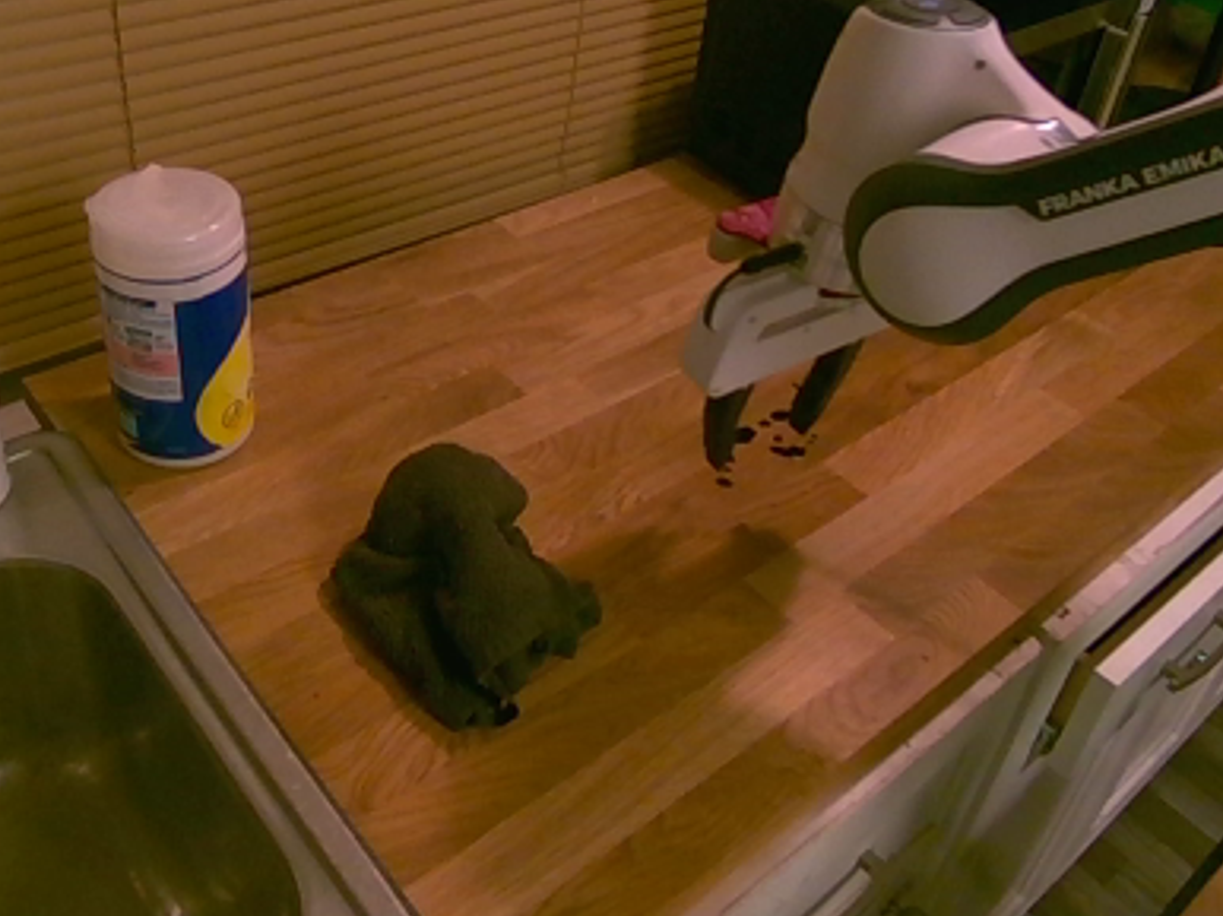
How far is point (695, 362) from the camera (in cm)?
78.6
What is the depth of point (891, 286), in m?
0.632
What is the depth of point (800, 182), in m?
0.758
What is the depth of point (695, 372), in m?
0.788
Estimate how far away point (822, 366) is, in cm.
89.5
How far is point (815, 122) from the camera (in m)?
0.734
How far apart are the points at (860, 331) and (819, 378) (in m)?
0.061
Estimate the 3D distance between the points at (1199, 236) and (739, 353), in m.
0.286
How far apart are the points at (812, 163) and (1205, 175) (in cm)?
24.0
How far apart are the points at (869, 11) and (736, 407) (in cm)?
27.4
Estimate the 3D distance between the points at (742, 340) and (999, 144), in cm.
19.6
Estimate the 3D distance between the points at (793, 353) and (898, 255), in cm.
20.4
